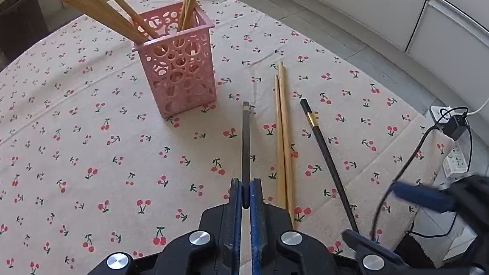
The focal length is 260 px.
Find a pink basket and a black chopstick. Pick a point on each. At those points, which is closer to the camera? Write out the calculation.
Pink basket: pixel (177, 65), depth ≈ 24.4 cm
Black chopstick: pixel (305, 103), depth ≈ 29.5 cm
Comparison: 24.4 < 29.5
Closer to the camera: pink basket
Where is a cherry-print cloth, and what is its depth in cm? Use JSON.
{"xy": [74, 170], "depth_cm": 24.3}
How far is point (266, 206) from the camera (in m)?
0.10
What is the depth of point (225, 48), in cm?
36.8
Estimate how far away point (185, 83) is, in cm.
26.5
